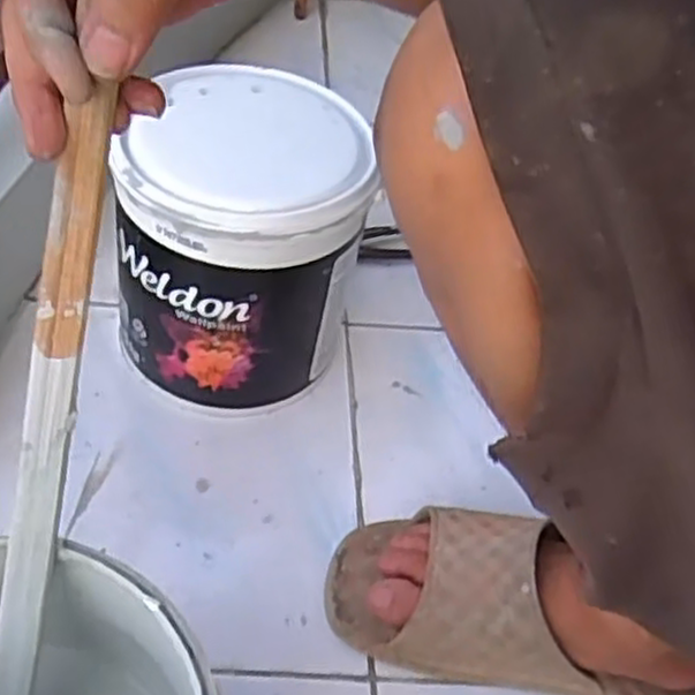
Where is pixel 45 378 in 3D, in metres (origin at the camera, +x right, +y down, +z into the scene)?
(-0.115, 0.012, 0.316)

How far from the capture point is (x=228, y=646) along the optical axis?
1.705ft

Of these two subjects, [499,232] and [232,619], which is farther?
[232,619]

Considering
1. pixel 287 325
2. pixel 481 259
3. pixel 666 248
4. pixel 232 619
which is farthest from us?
pixel 287 325

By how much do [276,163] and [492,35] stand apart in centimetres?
30.9

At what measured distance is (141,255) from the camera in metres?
0.552

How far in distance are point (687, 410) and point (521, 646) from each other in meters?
0.269

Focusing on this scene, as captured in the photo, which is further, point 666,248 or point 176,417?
point 176,417

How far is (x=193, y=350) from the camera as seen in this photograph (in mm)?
585

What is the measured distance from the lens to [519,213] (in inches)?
10.32

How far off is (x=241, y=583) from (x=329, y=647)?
0.228ft

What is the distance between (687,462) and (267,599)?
1.079 feet

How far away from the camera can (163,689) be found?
401 mm

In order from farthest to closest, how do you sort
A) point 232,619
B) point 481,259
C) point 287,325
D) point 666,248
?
1. point 287,325
2. point 232,619
3. point 481,259
4. point 666,248

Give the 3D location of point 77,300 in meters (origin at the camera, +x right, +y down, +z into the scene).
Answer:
(-0.100, -0.017, 0.307)

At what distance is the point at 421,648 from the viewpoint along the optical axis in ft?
1.686

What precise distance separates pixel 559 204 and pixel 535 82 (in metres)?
0.036

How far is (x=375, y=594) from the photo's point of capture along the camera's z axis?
53.7 centimetres

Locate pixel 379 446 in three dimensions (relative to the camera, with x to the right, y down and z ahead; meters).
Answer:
(0.024, 0.075, 0.647)

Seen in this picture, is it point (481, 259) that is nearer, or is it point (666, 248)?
point (666, 248)

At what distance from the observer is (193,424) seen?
24.63 inches

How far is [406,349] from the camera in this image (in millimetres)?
719

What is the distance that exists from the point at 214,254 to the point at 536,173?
29.5cm
